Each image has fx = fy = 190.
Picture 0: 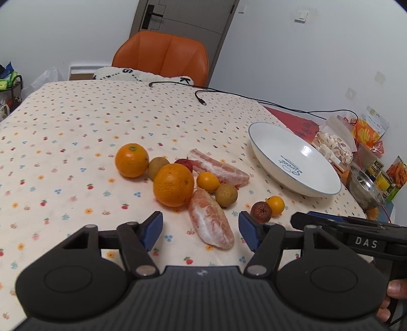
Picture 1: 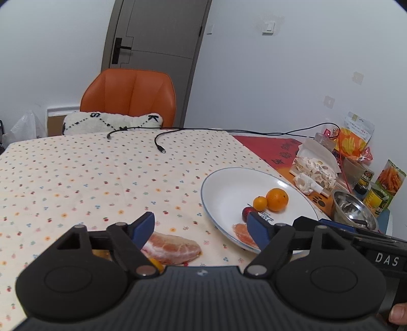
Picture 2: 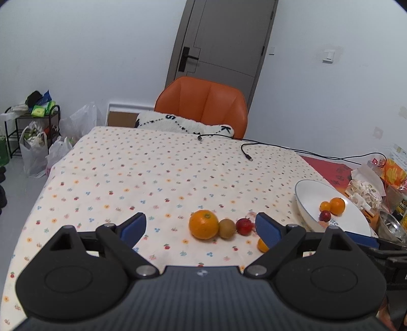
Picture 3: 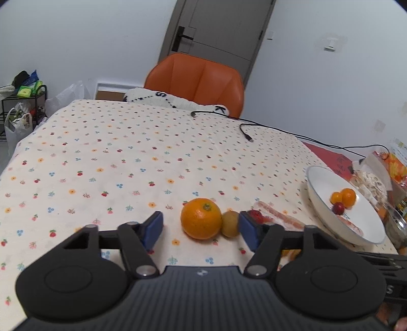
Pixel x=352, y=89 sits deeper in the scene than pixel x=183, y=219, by 22.8 inches.
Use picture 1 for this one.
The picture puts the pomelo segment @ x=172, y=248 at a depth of 7.9 inches.
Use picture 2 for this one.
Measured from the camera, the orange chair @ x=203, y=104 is 38.3 inches away.
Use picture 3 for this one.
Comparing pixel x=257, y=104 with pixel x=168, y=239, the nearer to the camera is pixel x=168, y=239.
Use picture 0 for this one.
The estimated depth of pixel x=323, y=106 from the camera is 33.1 inches.
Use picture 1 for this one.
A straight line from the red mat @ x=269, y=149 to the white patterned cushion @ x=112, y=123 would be 25.8 inches long.
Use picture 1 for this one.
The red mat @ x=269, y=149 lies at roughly 25.3 inches from the camera.
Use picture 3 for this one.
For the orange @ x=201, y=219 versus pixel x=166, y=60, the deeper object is pixel x=166, y=60.
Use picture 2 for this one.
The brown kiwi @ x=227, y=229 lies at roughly 9.3 inches from the camera.
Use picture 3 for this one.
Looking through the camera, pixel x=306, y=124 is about 43.0 inches away.
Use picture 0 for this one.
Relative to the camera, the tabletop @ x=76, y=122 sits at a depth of 9.8 inches.
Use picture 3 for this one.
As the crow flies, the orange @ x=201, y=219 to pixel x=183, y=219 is 0.6 inches.
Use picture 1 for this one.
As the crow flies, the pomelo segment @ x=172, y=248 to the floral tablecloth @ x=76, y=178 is 8.8 inches.
